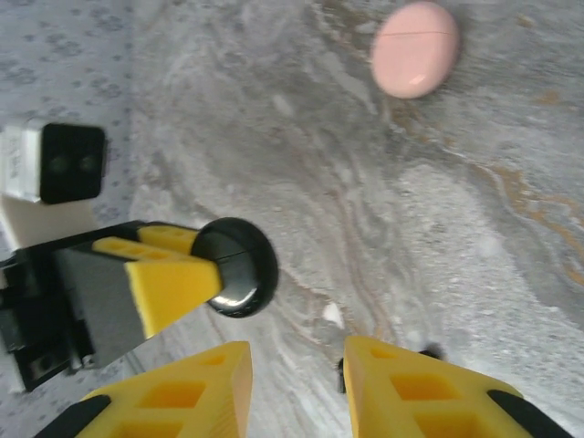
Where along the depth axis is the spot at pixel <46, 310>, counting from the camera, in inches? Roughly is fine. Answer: The camera is 7 in from the spot at pixel <46, 310>.
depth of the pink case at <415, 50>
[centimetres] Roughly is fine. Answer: It's 19 cm away.
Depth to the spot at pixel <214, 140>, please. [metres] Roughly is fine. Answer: The depth is 0.40 m.
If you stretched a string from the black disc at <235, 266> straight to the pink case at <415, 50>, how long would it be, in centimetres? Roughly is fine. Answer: About 15 cm apart.
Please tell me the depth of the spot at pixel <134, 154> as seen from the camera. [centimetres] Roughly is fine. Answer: Depth: 62 cm.
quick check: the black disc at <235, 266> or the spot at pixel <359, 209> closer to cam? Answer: Closer: the black disc at <235, 266>
